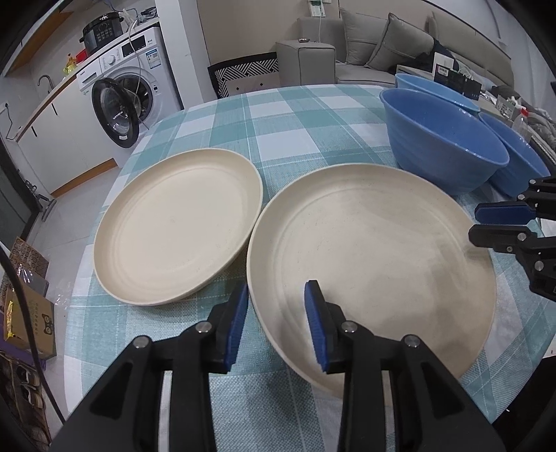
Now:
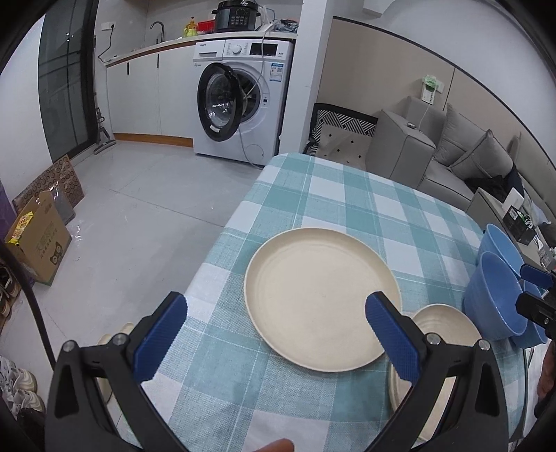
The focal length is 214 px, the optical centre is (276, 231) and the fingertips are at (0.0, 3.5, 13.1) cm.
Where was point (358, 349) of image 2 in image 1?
[214, 252]
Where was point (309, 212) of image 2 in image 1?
[171, 154]
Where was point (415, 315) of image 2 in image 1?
[284, 190]
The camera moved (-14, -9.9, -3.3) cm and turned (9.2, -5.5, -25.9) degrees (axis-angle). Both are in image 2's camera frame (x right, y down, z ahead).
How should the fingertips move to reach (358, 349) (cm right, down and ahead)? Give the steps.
Same point in image 1: (214, 252)
Lens distortion: too large to triangulate
Estimated depth ≈ 19.8 cm
Right of the camera ≈ 9.1 cm
Down from the camera ≈ 13.1 cm
From the fingertips = (right, down, depth) - fingertips = (9.1, 13.1, 19.8) - (0.0, 3.5, 13.1) = (9.1, 9.6, 6.7) cm
Between the fingers? no
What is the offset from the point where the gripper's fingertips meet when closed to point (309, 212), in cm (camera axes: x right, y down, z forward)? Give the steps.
Same point in image 1: (171, 154)
Lens distortion: too large to triangulate
Estimated depth ≈ 37.5 cm
Right of the camera = (x - centre x) × depth / focal length = (309 - 276) × 37.5 / 214 = 5.8 cm
Down from the camera = (y - centre y) × depth / focal length = (212 - 231) × 37.5 / 214 = -3.3 cm
From the fingertips = (right, down, depth) - fingertips = (5.8, -3.3, 37.5) - (0.0, 3.5, 13.1) = (5.8, -6.8, 24.4) cm
Between the fingers? no
